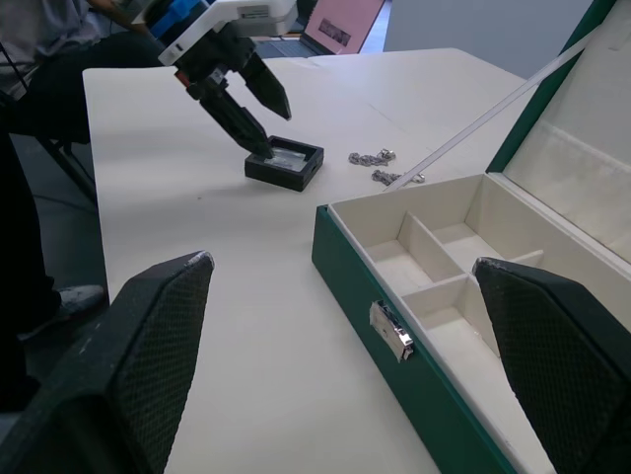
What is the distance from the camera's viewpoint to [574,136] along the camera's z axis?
0.31 meters

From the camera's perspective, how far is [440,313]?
293 mm

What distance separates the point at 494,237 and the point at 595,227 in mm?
78

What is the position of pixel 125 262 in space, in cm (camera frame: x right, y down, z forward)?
(-15.3, 2.1, 30.9)

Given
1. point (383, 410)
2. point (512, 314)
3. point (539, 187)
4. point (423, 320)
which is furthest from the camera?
point (539, 187)

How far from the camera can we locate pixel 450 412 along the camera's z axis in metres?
0.20

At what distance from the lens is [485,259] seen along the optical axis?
101 mm

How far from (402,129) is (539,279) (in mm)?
484

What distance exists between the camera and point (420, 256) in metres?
0.33

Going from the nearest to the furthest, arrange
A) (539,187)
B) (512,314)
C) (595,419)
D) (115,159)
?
(595,419) → (512,314) → (539,187) → (115,159)

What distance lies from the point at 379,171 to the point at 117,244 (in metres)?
0.27

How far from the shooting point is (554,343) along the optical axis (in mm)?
71

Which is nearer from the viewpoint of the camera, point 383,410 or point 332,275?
point 383,410

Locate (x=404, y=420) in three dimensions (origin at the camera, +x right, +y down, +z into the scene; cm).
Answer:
(5.5, 11.3, 23.6)

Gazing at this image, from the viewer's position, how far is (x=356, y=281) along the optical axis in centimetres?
26.7

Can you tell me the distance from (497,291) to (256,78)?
345 mm

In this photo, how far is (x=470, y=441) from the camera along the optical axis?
18.7cm

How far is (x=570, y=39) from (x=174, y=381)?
370mm

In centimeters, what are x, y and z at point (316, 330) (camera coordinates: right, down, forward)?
(0.1, 6.8, 27.7)

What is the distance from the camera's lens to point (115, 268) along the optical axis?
30.2cm

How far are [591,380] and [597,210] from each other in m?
0.30

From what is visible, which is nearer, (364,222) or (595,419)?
(595,419)

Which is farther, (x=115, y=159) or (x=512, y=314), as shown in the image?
(x=115, y=159)
